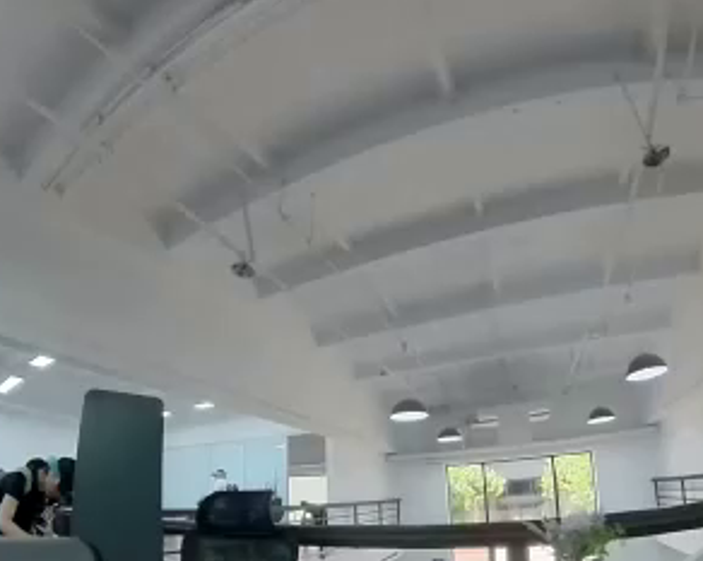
I'd like the distance from the camera to pixel (121, 210). Give it in centimeters. Leave out the unit. -> 343
How far apart are pixel (246, 181) and the handset at (116, 506) in real space, point to point? Give it in centimeters. Leave out the unit. -> 355
At what distance from the camera does the handset at (116, 506) appear? Give it in centimeters. Leave out the unit. -> 14
What's the z-distance of pixel (73, 545) from the camera? Give it in centimeters. Leave out the unit. -> 11
